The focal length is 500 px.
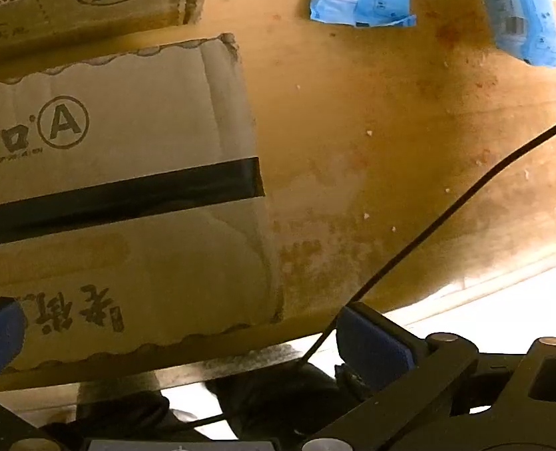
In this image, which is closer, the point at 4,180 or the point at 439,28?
the point at 4,180

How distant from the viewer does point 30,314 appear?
0.627 ft

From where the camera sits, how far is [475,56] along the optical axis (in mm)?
348

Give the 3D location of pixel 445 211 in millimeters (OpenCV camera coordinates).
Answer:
(120, -8, 340)

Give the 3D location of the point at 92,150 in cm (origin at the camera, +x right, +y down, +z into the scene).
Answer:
(-7.8, -3.1, 19.7)

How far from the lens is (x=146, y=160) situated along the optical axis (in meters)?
0.20

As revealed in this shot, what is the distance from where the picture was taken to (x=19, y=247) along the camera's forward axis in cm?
19.0

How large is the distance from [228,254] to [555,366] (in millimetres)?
149

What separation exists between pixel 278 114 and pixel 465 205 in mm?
154

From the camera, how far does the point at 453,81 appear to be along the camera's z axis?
34.2 cm

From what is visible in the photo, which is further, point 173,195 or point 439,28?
point 439,28

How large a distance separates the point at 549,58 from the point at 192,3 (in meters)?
0.26

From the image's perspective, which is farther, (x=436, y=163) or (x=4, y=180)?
(x=436, y=163)

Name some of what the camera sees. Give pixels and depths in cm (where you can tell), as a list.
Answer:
- black cable (483, 181)
- taped cardboard box (36, 194): 19.1 cm

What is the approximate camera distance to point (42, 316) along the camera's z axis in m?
0.19

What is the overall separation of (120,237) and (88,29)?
139mm

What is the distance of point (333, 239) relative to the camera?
0.32m

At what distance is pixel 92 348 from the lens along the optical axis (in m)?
0.20
